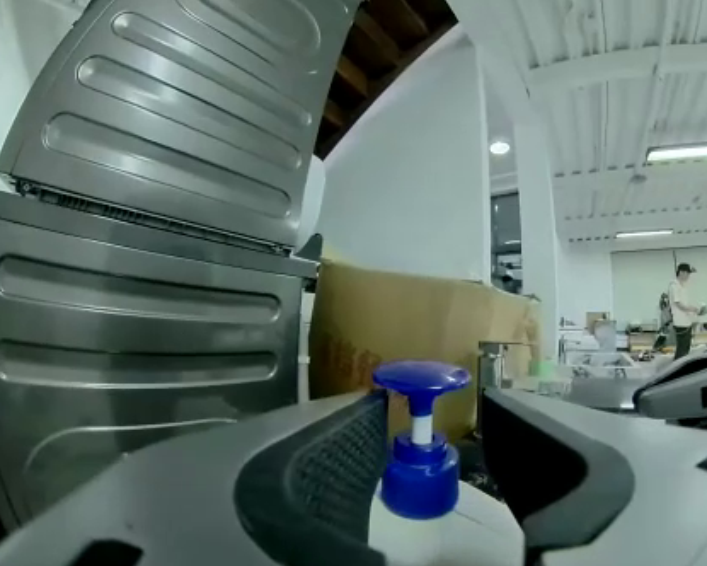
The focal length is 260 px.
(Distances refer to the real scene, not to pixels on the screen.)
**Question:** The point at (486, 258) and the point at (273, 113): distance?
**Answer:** About 0.946 metres.

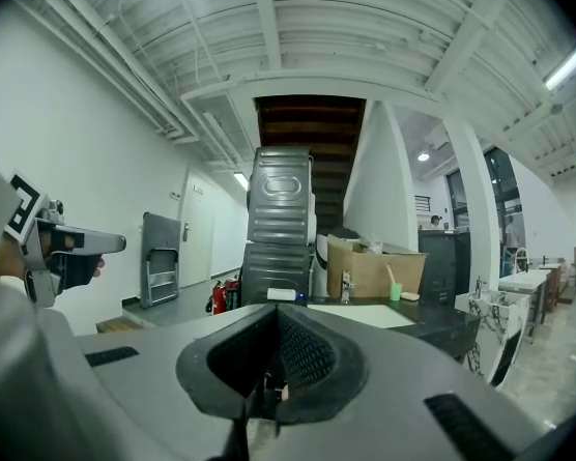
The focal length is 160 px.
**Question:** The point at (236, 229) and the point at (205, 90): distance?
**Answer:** About 3.424 metres.

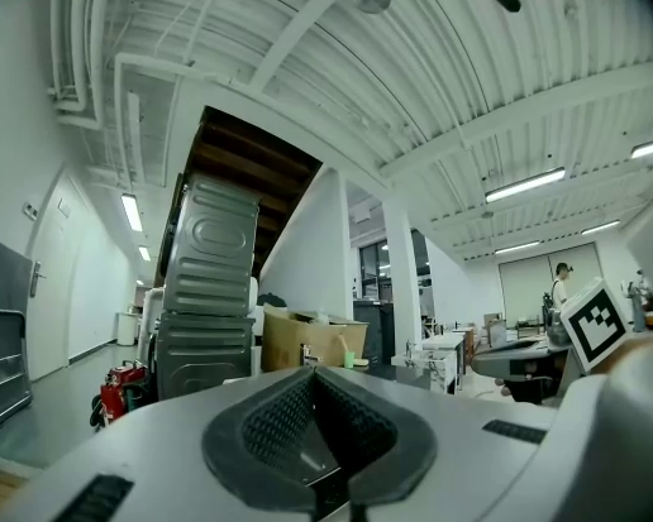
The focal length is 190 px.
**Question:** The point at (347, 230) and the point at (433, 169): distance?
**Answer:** About 1.513 metres.

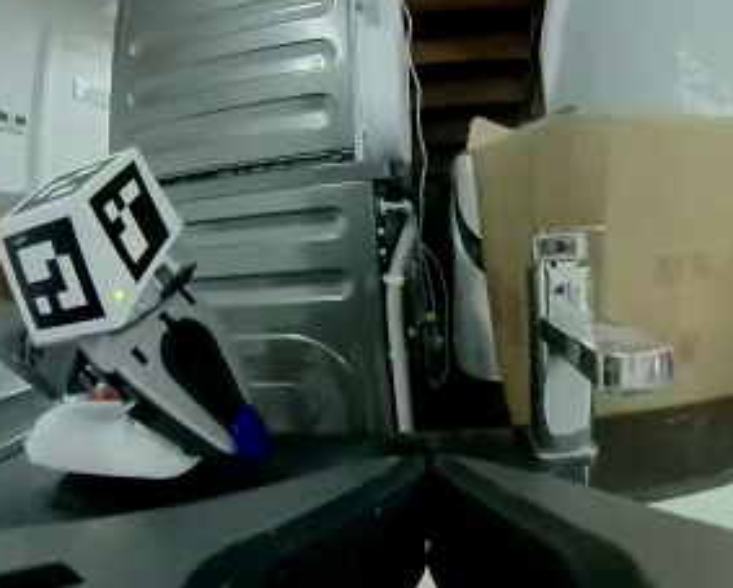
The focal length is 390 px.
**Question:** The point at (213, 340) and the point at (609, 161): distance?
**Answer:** About 0.335 metres.

